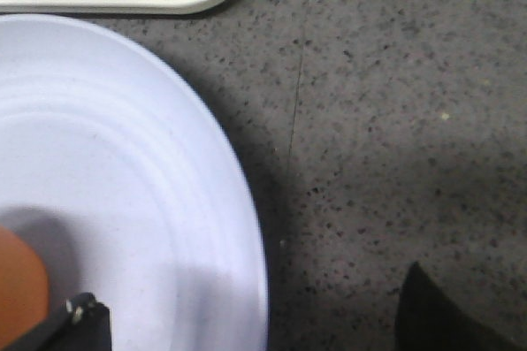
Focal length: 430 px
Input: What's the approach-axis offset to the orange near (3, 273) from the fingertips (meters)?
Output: 0.025 meters along the approach axis.
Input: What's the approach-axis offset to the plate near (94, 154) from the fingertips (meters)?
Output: 0.082 meters along the approach axis.
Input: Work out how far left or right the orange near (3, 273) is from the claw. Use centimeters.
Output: Best guess: 7.9 centimeters left.
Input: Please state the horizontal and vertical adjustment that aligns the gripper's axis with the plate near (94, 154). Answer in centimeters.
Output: You'd move 6.6 centimeters left and 2.5 centimeters up.
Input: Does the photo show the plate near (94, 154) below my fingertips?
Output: No.
